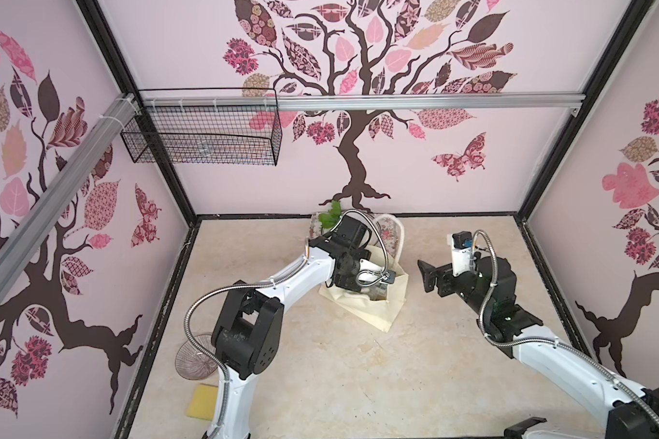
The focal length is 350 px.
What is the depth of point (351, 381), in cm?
87.2
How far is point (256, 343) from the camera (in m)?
0.53
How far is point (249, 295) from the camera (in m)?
0.56
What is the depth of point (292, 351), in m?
0.93
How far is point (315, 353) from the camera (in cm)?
92.6
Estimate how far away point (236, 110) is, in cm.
93.8
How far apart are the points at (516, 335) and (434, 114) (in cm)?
67.7
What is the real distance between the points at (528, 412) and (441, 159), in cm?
75.0
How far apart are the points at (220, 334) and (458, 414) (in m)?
0.59
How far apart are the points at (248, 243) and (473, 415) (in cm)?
82.8
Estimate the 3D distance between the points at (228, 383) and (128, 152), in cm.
63.7
